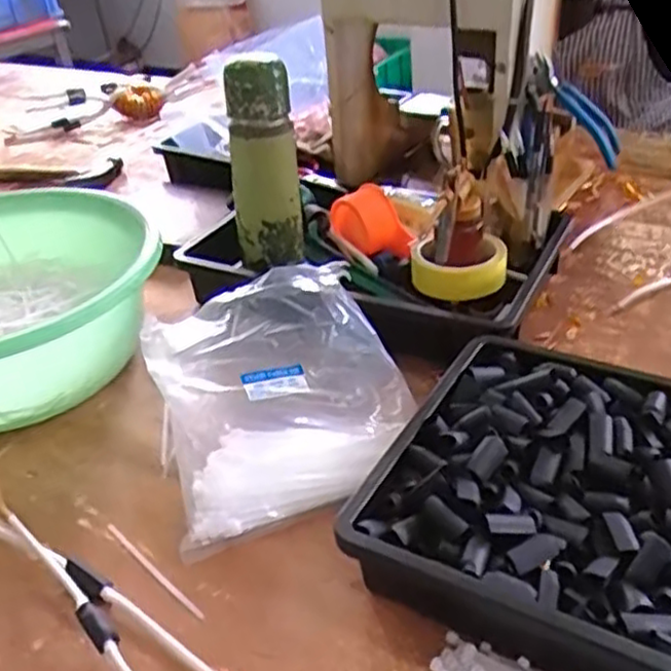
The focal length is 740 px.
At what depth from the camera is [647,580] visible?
1.421 feet

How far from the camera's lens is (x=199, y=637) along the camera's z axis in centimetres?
47.3

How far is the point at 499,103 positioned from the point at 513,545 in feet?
1.74

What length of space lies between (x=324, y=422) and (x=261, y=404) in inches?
2.21

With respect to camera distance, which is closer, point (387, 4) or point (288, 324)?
point (288, 324)

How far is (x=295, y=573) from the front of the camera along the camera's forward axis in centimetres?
51.6

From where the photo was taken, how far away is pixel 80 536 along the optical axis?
1.840 ft

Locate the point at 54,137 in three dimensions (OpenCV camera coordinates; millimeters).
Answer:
(-500, -353, 1318)

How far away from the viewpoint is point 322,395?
2.032 ft

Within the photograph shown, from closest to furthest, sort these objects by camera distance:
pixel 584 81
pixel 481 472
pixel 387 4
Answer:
1. pixel 481 472
2. pixel 387 4
3. pixel 584 81

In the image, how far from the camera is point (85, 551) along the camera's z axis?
0.55 metres

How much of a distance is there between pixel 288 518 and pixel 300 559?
33 millimetres

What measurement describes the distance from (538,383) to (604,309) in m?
0.23

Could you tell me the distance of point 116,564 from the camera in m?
0.53

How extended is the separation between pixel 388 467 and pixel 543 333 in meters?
0.29

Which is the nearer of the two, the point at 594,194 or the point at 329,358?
the point at 329,358

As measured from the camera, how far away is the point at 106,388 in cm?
68.7

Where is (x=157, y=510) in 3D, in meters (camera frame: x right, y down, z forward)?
(-0.134, 0.132, 0.560)

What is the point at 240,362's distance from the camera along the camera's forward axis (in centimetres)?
62.8

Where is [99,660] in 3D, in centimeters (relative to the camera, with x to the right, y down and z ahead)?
(-14.6, 20.1, 46.1)

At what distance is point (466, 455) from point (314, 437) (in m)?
0.12

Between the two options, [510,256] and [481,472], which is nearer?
[481,472]

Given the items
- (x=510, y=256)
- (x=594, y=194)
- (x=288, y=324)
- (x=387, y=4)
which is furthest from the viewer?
(x=594, y=194)
